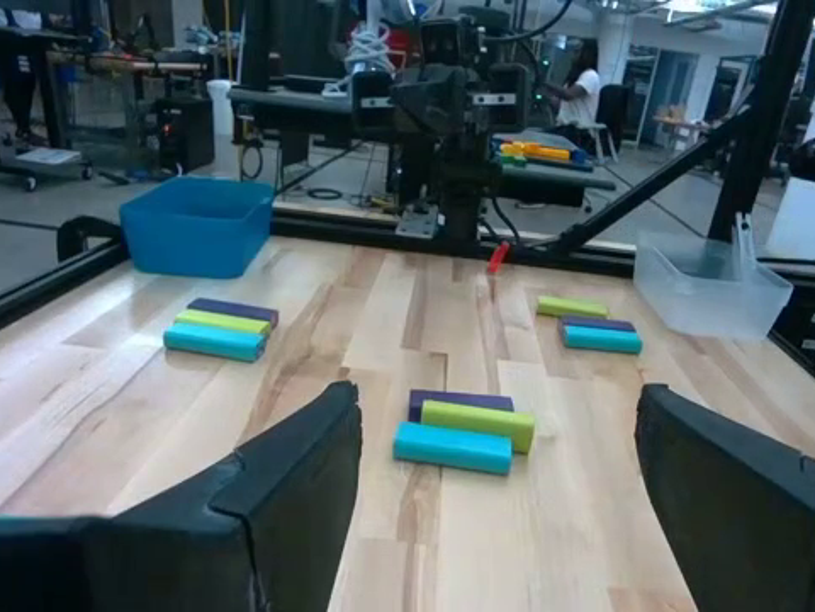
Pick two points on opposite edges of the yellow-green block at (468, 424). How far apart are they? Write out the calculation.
True size ~ 7.5 cm
Edge pixels: (422, 418), (533, 434)
Apparent size = sqrt((533 - 422)**2 + (434 - 418)**2) = 112 px
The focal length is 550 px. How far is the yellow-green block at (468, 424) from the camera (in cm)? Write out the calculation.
Depth = focal length * true size / apparent size = 550 * 7.5 / 112 = 36.8 cm
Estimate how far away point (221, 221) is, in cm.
55.6
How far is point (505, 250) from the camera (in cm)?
74.0
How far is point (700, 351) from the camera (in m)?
0.558
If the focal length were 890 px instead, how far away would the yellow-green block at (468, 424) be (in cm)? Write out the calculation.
Depth = focal length * true size / apparent size = 890 * 7.5 / 112 = 59.6 cm
